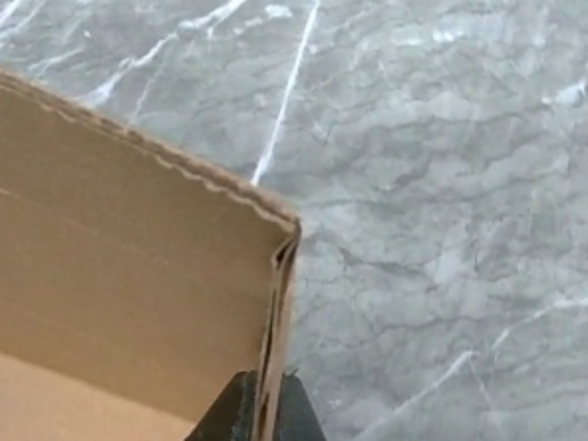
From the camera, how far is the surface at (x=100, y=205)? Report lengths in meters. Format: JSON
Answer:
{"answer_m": 0.130}
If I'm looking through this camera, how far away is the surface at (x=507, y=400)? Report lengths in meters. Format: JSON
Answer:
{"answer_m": 0.245}
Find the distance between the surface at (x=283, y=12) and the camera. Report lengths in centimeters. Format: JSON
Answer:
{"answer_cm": 28.1}
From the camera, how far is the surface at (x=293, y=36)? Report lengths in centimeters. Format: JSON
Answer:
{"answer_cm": 27.8}
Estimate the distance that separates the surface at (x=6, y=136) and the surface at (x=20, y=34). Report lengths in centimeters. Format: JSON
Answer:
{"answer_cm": 16.6}
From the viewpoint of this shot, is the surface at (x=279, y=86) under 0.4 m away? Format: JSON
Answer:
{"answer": true}
